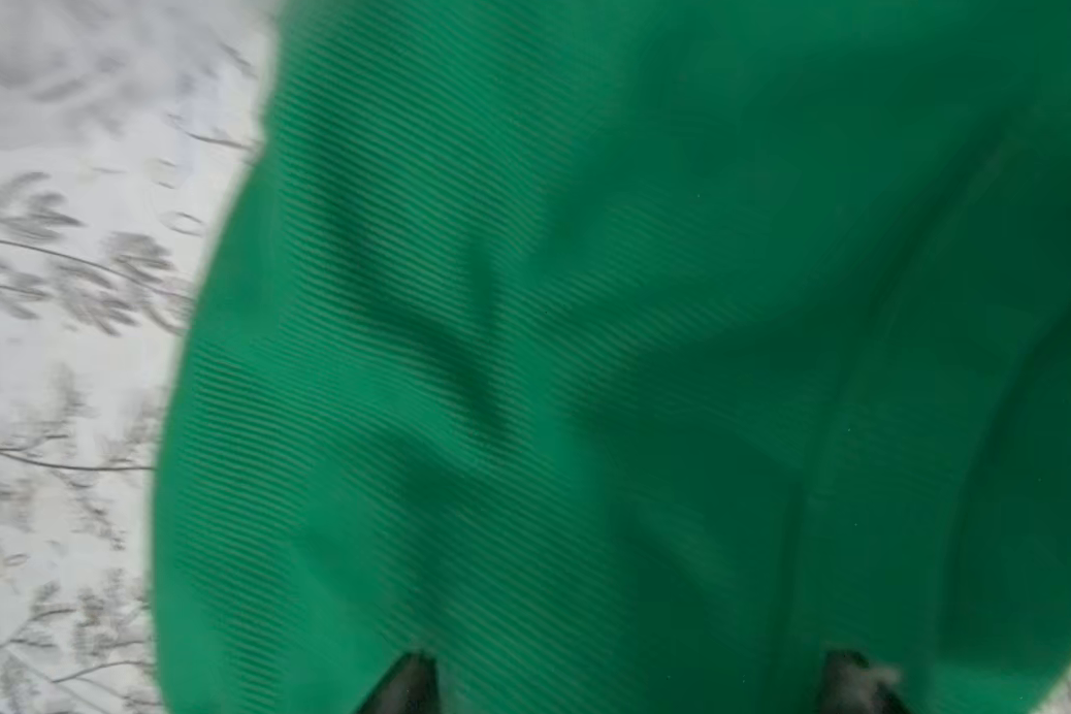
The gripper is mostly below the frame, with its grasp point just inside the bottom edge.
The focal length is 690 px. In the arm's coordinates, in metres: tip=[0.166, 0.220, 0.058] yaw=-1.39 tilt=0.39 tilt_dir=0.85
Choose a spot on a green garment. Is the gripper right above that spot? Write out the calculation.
Green garment: at (875, 53)
Where the gripper would land: (695, 518)
Gap right in the picture ~ 0.029 m
Gap up in the picture ~ 0.083 m
Picture right, in the arm's axes = (cos(yaw), sin(yaw)) = (cos(-1.39), sin(-1.39)) = (0.180, -0.984)
Picture up, in the arm's axes = (-sin(yaw), cos(yaw)) = (0.984, 0.180)
Move = gap right * picture right + gap up * picture up = 0.029 * (0.180, -0.984) + 0.083 * (0.984, 0.180) = (0.087, -0.014) m
Target = tip + move = (0.166, 0.220) + (0.087, -0.014) = (0.253, 0.206) m
Length of the move = sqrt(0.087**2 + (-0.014)**2) = 0.088 m
Lined up (within 0.02 m)? 0.088 >= 0.02, so no
